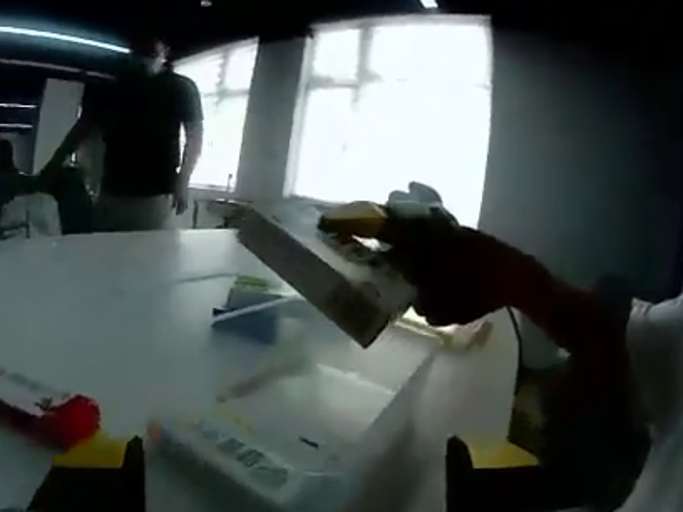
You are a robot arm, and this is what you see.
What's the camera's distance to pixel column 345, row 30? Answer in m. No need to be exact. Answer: 2.9 m
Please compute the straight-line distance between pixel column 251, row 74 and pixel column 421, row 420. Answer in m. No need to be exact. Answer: 4.0 m
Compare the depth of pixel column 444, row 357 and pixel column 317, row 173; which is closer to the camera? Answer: pixel column 444, row 357
